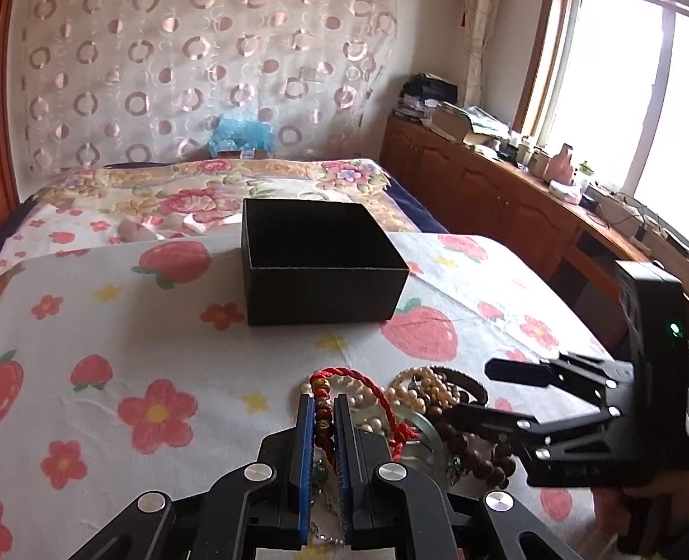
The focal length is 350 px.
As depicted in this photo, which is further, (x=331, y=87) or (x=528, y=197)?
(x=331, y=87)

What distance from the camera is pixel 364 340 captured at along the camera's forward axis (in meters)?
0.280

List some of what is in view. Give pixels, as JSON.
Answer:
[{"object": "open black box", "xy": [318, 263]}, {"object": "red cord bracelet", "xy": [370, 386]}, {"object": "window", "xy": [661, 134]}]

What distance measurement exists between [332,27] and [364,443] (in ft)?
7.328

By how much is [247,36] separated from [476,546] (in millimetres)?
2173

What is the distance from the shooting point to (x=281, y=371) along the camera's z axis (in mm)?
237

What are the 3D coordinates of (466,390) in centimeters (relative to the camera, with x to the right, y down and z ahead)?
(9.3, 8.0, 23.8)

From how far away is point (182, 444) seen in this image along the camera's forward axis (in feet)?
0.564

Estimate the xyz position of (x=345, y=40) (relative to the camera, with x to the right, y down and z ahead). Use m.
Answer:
(0.028, -1.475, 1.739)

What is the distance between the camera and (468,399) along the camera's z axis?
234mm

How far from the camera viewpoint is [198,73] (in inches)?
62.01

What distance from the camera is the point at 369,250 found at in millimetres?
342

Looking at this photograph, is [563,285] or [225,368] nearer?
[225,368]

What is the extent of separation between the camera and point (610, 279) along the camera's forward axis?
3.344 ft

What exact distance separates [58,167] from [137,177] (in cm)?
101.5

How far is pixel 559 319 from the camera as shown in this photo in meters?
0.382

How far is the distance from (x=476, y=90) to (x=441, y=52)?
0.435 m

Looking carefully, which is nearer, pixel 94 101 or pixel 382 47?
pixel 94 101
